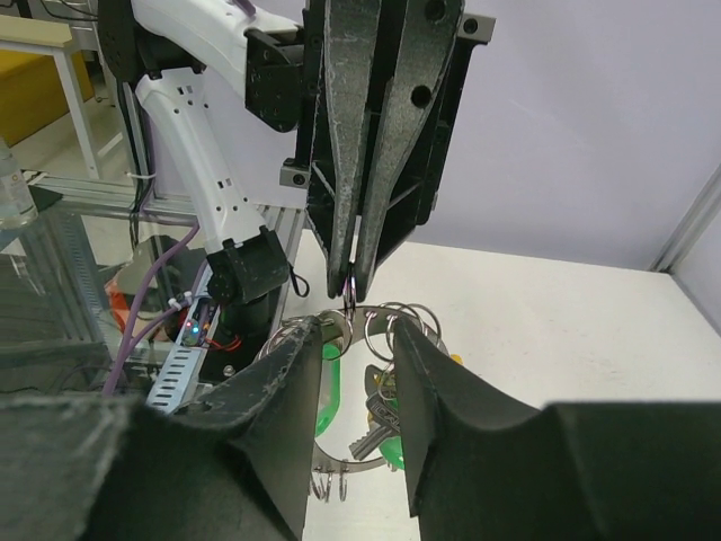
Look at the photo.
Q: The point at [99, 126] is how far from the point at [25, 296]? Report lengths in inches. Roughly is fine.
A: 83 in.
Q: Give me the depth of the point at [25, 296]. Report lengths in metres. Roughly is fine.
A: 0.71 m.
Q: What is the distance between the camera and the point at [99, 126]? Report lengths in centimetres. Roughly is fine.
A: 242 cm.
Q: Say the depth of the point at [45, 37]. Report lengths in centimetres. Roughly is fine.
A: 153 cm.
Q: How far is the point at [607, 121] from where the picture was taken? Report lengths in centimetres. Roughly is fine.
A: 71 cm.
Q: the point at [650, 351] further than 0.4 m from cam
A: Yes.
